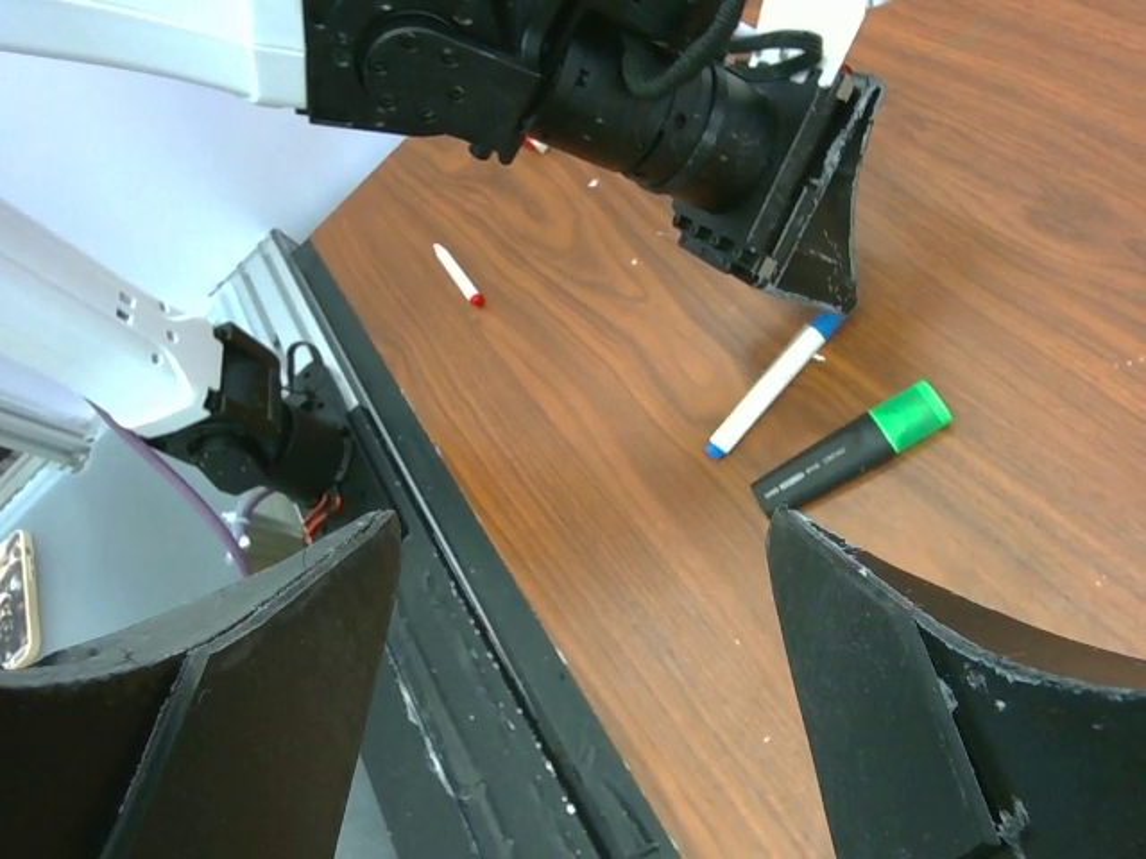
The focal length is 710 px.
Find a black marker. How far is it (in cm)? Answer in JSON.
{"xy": [815, 469], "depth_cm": 37.1}
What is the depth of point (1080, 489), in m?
0.33
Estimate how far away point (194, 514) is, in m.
0.60
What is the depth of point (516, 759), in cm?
40.0
